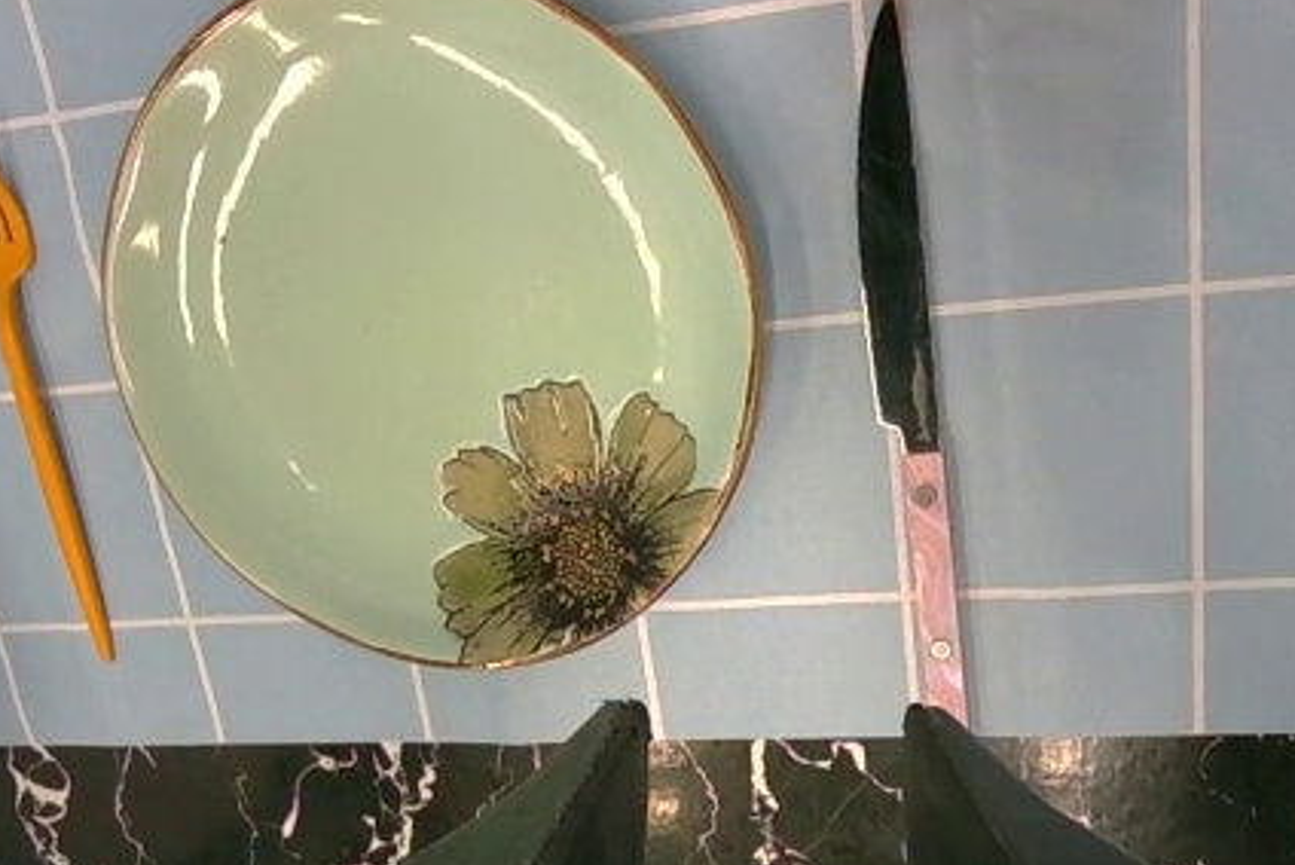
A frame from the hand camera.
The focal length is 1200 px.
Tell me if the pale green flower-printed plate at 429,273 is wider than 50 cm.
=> No.
